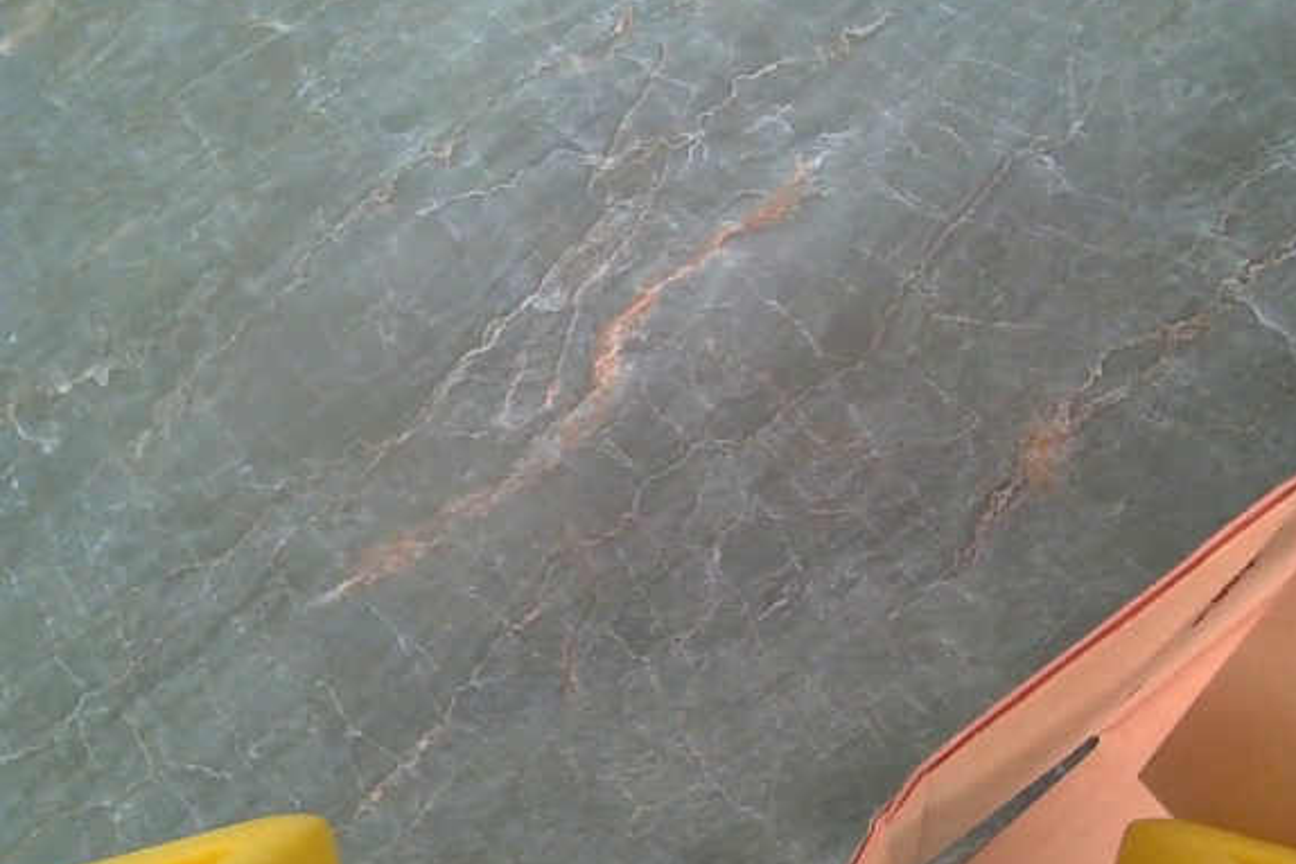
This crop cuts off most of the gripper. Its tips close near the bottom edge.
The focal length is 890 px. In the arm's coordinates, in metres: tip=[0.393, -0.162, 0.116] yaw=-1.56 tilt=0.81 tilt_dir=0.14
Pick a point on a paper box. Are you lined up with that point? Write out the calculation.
Paper box: at (1261, 698)
Spot straight below the gripper: (796, 860)
Gap right in the picture: about 0.055 m
Gap up in the picture: about 0.014 m
Picture right, in the arm's axes = (cos(yaw), sin(yaw)) = (cos(-1.56), sin(-1.56)) = (0.011, -1.000)
Picture up, in the arm's axes = (-sin(yaw), cos(yaw)) = (1.000, 0.011)
Move = gap right * picture right + gap up * picture up = 0.055 * (0.011, -1.000) + 0.014 * (1.000, 0.011) = (0.015, -0.055) m
Goal = tip + move = (0.393, -0.162) + (0.015, -0.055) = (0.408, -0.217) m
Distance to move = sqrt(0.015^2 + (-0.055)^2) = 0.057 m
Lined up (within 0.02 m)? 0.057 >= 0.02, so no
